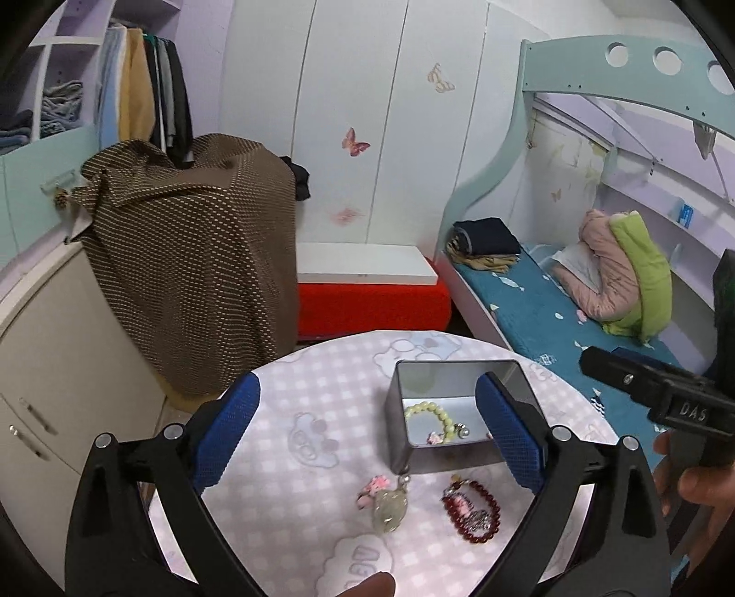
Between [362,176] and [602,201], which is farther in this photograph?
[602,201]

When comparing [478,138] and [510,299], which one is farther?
[478,138]

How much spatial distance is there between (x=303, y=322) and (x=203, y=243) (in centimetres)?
70.6

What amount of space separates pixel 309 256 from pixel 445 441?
106.3 centimetres

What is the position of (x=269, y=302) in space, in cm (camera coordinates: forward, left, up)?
(65.7, 24.0, -1.7)

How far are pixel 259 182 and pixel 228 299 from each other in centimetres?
29.6

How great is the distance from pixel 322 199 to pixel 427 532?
127.7 cm

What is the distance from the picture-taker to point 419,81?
971mm

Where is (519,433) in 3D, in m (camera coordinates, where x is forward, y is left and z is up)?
(0.073, -0.048, -0.044)

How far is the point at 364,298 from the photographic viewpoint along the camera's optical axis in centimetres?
115.4

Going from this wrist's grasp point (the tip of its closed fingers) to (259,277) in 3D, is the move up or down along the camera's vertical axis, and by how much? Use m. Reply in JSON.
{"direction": "up", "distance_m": 0.074}

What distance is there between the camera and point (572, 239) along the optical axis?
1541 mm

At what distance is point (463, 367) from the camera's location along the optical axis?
276 millimetres

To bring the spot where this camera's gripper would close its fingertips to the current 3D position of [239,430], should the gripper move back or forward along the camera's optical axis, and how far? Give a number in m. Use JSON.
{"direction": "back", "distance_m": 0.042}

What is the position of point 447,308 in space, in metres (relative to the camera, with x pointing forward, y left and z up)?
(1.262, -0.363, -0.060)

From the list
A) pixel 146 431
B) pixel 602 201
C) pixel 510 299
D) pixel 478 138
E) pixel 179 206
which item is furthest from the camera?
pixel 602 201

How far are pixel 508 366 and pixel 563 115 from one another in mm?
1618

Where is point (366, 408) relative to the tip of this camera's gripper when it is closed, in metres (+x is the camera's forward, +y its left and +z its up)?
(0.161, 0.002, -0.089)

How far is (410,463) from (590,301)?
127.3 cm

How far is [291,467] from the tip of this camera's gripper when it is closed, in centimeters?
17.1

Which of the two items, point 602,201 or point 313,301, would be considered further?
point 602,201

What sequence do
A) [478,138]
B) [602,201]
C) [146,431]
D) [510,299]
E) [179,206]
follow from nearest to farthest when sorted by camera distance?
[179,206], [146,431], [510,299], [478,138], [602,201]

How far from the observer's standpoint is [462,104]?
41.15 inches

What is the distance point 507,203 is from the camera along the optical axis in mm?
1362

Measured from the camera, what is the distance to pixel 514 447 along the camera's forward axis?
2.93 inches

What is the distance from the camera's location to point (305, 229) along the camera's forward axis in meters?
1.311

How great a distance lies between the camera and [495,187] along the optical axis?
1302 millimetres
